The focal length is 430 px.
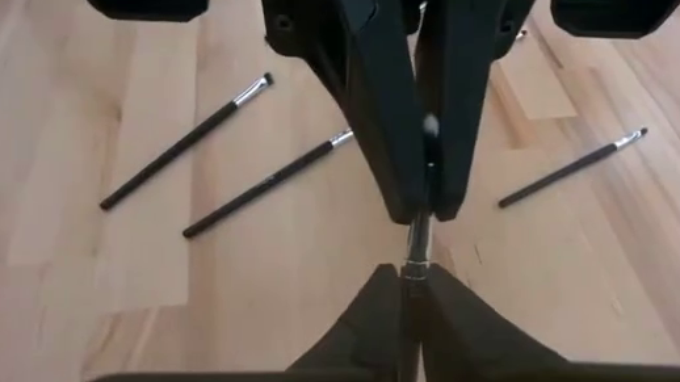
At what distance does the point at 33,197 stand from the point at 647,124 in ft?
1.34

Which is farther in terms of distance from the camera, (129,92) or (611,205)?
(129,92)

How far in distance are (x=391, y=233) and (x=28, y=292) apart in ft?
0.62

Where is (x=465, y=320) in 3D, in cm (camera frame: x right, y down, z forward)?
(2.2, 2.3, 7.2)

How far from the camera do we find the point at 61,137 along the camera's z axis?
0.27m

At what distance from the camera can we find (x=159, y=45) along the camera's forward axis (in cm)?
32.6

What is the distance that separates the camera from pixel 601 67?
1.108ft

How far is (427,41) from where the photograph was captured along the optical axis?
0.09m

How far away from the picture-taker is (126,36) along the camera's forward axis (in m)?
0.33

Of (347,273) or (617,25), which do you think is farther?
(347,273)

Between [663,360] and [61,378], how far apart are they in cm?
29.6

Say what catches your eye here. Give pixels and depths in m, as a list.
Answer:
- silver ferrule [416,240]: 0.094 m
- pale wooden table [67,299]: 0.217 m

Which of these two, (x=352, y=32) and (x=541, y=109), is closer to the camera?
(x=352, y=32)

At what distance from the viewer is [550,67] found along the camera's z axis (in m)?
0.34

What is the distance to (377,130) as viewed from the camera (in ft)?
0.27

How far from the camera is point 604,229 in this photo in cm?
25.1

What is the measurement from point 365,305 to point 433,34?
57mm

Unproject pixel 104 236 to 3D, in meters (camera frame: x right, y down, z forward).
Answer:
(-0.127, 0.025, 0.237)
